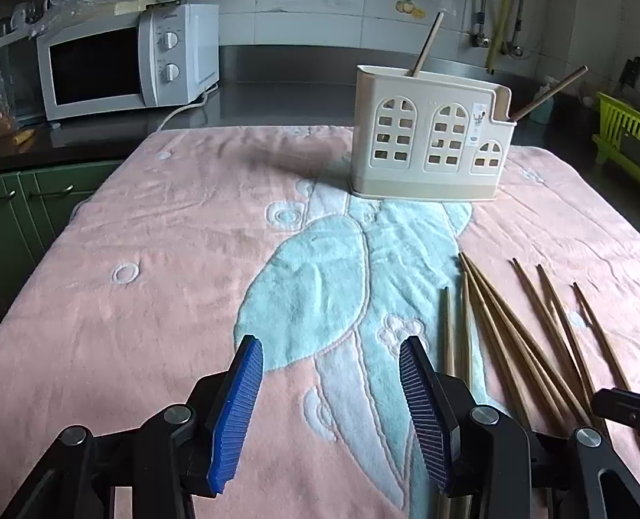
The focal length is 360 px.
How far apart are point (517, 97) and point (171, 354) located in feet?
4.34

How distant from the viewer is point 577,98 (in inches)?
34.79

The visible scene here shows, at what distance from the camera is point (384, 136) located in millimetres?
374

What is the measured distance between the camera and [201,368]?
0.22 metres

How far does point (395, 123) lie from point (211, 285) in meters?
0.24

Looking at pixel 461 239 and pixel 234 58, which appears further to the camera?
pixel 234 58

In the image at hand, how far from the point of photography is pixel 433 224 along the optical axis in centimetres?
37.2

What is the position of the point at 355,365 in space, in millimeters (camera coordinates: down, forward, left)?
(70, 233, -23)

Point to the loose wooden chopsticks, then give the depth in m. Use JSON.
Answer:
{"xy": [504, 337], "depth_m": 0.253}

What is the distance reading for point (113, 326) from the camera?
240mm

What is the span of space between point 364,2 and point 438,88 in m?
0.83

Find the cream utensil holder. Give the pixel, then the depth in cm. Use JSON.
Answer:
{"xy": [431, 139], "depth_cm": 37.0}

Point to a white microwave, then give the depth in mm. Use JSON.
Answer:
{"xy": [121, 59], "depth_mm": 650}

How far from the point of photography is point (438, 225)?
374 millimetres

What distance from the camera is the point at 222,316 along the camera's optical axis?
25.9 centimetres

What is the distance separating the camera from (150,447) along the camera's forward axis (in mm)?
64

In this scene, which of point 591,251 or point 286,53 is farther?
point 286,53

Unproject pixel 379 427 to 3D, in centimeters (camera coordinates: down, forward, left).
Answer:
(10.0, 19.9, -3.5)
